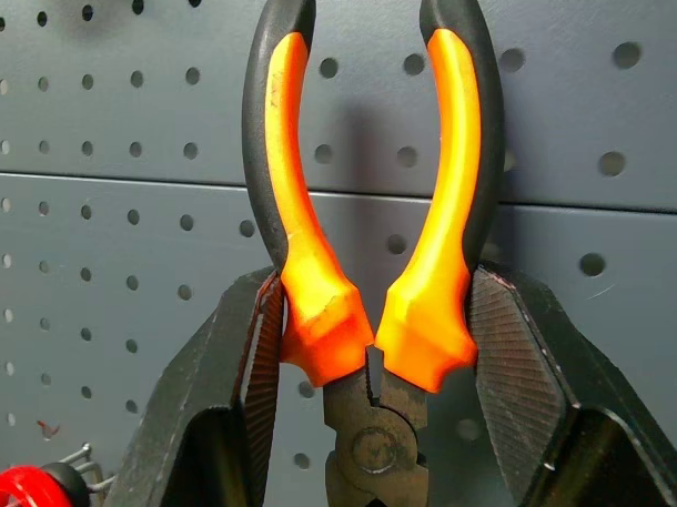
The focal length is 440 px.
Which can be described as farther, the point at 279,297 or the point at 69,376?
the point at 69,376

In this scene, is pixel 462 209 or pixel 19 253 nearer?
pixel 462 209

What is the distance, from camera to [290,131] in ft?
0.292

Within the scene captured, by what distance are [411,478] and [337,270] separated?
4.2cm

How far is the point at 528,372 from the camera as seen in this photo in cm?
6.9

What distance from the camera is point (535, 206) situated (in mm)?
116

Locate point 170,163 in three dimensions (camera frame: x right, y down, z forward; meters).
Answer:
(-0.060, -0.032, 0.153)

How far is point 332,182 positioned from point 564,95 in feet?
0.220

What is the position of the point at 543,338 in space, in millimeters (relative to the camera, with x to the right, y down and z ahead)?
(32, 13, 68)

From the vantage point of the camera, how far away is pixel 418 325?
83mm

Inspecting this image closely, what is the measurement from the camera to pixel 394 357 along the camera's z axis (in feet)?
0.275

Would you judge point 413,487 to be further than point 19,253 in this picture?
No

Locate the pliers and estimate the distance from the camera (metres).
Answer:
[424,318], 0.083 metres

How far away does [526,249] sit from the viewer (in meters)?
0.117

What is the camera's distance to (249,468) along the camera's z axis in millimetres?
67

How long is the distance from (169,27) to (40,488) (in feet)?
0.537

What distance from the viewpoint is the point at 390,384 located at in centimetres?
8.4

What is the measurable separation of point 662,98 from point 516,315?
76mm
